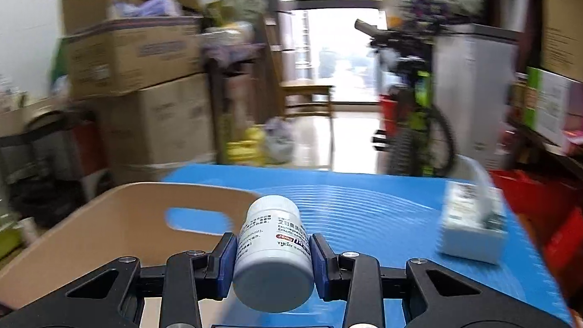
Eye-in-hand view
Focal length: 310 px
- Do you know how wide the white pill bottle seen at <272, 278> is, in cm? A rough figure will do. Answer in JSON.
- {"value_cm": 3}
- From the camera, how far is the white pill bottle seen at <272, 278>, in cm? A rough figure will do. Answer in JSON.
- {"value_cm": 11}
